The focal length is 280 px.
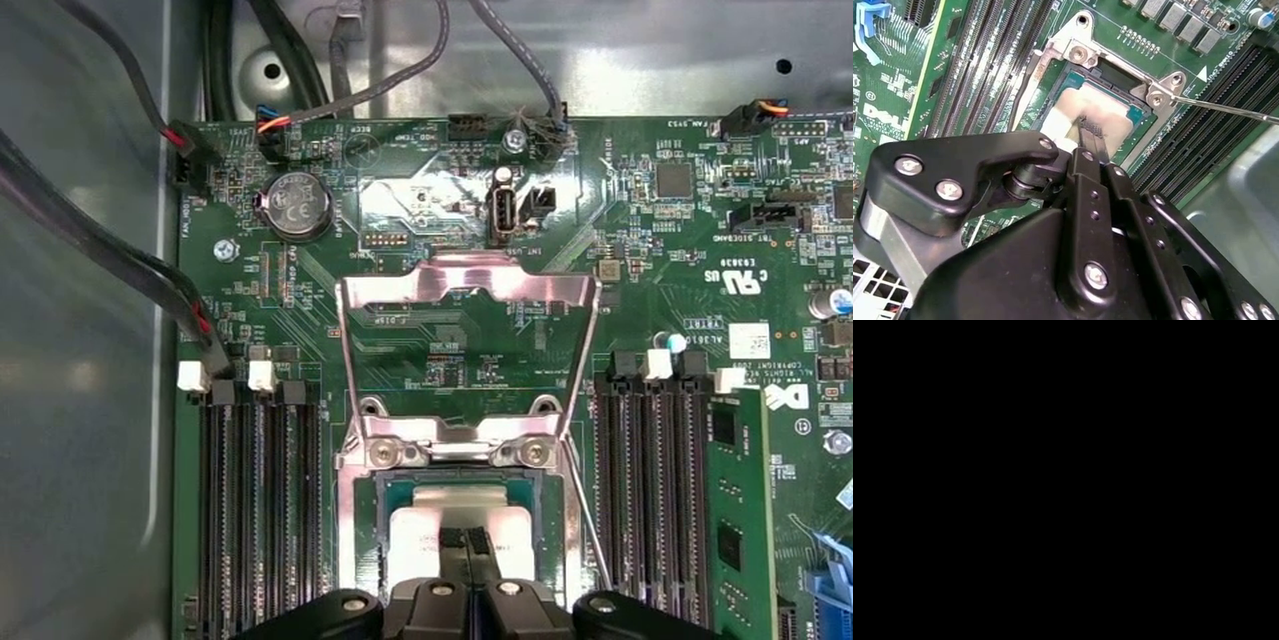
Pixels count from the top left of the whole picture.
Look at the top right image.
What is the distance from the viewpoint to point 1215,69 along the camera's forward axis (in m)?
0.141

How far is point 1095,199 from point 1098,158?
3.9 cm

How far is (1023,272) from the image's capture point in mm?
63

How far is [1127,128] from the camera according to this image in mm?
152

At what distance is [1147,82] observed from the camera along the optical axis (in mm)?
142

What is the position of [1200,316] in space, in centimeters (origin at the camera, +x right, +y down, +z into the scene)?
(3.1, 3.6, 6.6)

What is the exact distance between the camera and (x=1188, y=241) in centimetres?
10.3

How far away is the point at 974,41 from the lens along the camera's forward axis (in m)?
0.134

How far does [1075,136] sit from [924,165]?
92 millimetres

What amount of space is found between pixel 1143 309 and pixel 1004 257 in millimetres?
37

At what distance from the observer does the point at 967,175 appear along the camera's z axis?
79mm

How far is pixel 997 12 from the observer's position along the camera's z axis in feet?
0.417

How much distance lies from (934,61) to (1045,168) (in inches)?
2.56

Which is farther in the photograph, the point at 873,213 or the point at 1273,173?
the point at 1273,173

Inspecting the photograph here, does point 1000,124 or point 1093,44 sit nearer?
point 1093,44

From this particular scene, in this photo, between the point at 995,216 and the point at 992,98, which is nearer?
the point at 992,98

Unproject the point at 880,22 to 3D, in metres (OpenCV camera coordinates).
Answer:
(-0.088, -0.065, 0.132)

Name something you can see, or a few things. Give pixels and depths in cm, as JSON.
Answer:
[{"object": "cpu", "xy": [1067, 107], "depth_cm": 14.6}, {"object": "thin metal lever rod", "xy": [1238, 110], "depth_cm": 11.0}]
